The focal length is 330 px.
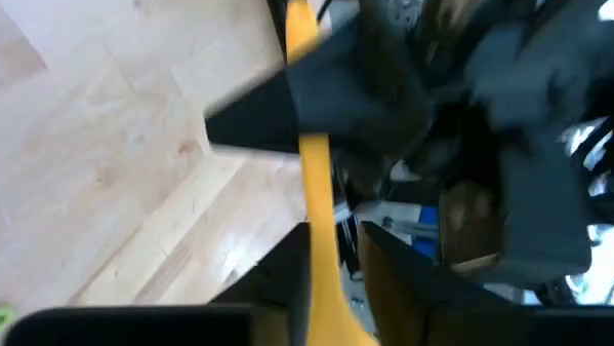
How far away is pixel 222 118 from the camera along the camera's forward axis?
0.406ft

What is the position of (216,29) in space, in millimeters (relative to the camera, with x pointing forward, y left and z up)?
(344, 94, 150)

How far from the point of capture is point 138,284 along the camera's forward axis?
288mm

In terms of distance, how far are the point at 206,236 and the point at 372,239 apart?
0.980 ft

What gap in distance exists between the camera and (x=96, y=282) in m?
0.26

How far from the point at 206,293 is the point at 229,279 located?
0.120 ft

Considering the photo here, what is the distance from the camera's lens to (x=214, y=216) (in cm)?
36.4

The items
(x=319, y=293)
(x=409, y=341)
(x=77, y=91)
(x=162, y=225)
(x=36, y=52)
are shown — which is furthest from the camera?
(x=162, y=225)

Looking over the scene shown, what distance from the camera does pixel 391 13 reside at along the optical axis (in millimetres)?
122

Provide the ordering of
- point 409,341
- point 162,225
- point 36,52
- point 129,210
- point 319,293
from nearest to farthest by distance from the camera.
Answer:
point 409,341
point 319,293
point 36,52
point 129,210
point 162,225

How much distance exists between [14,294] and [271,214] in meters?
0.29

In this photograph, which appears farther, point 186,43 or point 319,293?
point 186,43

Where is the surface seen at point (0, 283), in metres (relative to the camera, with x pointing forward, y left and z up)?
(0.202, 0.192, -0.069)

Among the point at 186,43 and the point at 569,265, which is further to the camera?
the point at 186,43

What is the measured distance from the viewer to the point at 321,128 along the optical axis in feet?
0.40

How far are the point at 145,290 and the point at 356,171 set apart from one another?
0.804ft

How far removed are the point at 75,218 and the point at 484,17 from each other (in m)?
0.27

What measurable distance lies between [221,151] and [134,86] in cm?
11.9

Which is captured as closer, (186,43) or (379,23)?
(379,23)

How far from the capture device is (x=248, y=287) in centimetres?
6.3

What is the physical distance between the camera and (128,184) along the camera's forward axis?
0.27 meters

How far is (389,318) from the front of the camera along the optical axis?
0.256ft

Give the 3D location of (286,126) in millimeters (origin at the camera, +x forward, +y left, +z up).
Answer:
(119, 7, 17)
